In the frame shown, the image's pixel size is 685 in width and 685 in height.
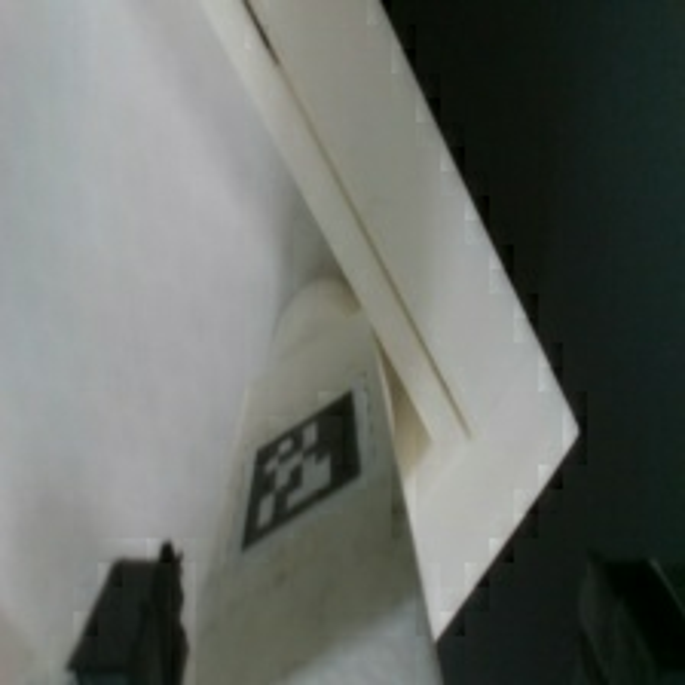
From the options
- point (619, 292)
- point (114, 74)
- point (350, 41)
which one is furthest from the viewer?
point (619, 292)

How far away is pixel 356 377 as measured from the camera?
0.098 meters

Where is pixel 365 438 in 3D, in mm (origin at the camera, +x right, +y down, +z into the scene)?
(3, 10, 81)

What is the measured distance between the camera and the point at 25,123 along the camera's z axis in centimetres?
12.7

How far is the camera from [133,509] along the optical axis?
14.9 cm

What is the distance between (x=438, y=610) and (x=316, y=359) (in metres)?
0.054

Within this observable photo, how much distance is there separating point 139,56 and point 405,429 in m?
0.088

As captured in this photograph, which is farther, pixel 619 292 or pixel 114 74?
pixel 619 292

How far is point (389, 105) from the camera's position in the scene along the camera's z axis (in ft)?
0.352

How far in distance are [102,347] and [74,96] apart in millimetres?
39

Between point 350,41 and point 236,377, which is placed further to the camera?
point 236,377

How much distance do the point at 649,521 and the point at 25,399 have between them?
0.200 meters

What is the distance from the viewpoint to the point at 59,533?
14.9 cm

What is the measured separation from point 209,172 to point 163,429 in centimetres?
4.6

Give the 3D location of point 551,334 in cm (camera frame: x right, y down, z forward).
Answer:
(6.4, 0.0, 15.1)

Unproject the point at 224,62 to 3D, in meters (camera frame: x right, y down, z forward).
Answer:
(-0.033, -0.041, 0.128)

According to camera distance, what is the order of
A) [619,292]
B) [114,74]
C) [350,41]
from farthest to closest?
[619,292] > [114,74] > [350,41]

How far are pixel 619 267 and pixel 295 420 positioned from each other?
110 mm

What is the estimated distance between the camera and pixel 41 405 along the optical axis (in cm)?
14.1

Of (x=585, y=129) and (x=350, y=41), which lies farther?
(x=585, y=129)

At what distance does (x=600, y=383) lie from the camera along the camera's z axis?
0.155 metres

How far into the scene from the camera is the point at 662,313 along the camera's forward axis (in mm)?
152

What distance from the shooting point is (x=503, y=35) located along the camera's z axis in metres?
0.134
